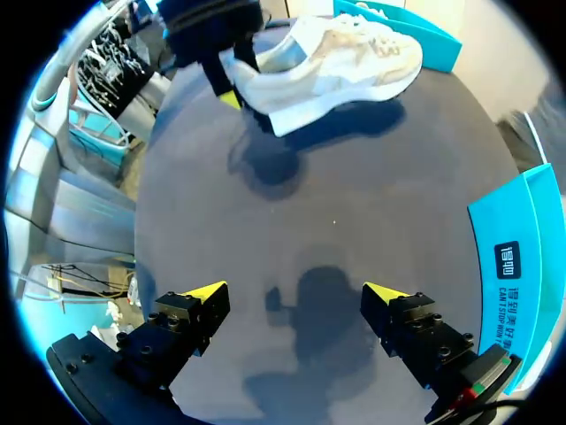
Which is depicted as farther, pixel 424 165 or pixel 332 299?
pixel 424 165

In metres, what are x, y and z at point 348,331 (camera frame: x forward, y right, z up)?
(0.208, 0.070, -0.151)

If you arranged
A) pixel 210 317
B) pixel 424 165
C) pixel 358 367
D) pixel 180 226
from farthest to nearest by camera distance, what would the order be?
pixel 180 226 > pixel 424 165 > pixel 358 367 > pixel 210 317

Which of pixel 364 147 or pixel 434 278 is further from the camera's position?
pixel 364 147

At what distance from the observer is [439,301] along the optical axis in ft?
0.636

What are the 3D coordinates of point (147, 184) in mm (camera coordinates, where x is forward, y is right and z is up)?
(317, -334, 75)

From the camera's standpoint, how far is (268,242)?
250 millimetres

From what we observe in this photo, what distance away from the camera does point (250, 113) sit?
313 mm

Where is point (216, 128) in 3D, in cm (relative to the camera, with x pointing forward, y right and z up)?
(31.7, -15.8, 17.7)

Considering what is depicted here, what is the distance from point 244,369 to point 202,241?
0.216 m

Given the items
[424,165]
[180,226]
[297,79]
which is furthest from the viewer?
[180,226]

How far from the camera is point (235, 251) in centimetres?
25.4

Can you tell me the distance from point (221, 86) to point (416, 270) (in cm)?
34.4

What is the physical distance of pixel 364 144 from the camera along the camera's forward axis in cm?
26.6

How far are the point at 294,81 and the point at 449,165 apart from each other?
291 mm

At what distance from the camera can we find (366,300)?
4.21 inches

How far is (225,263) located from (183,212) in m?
0.122

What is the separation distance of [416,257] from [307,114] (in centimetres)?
24.0

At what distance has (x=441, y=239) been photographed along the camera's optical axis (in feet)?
0.707

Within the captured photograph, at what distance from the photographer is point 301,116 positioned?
0.206 m

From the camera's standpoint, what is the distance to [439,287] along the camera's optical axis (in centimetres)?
20.0

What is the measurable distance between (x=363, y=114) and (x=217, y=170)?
10.83 inches

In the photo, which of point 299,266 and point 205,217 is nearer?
point 299,266
